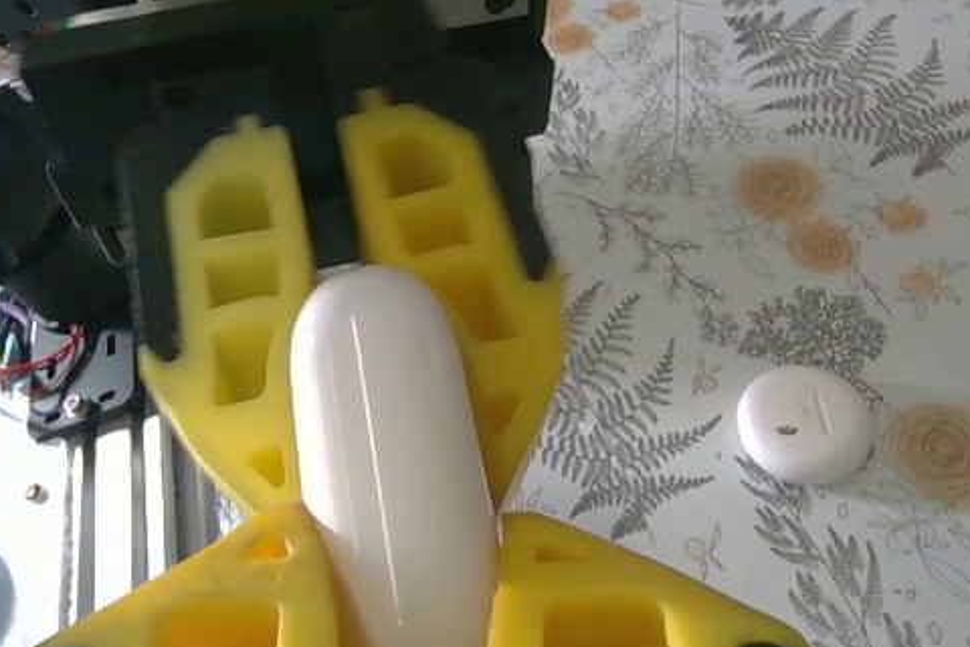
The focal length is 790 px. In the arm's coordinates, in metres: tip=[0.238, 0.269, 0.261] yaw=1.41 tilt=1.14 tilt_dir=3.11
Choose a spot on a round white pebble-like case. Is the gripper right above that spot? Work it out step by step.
Round white pebble-like case: pixel (803, 425)
Spot straight below the gripper: (414, 557)
Error right in the image ≈ 0.100 m
Error up in the image ≈ 0.108 m
Image right, in the arm's axes = (cos(yaw), sin(yaw)) = (cos(1.41), sin(1.41)) = (0.160, 0.987)
Image up, in the arm's axes = (-sin(yaw), cos(yaw)) = (-0.987, 0.160)
Move = error right * image right + error up * image up = 0.100 * (0.160, 0.987) + 0.108 * (-0.987, 0.160) = (-0.091, 0.116) m
New position = tip + move = (0.238, 0.269) + (-0.091, 0.116) = (0.147, 0.385) m
Length of the move = sqrt((-0.091)^2 + 0.116^2) = 0.147 m
Lined up (within 0.02 m)? 0.147 >= 0.02, so no
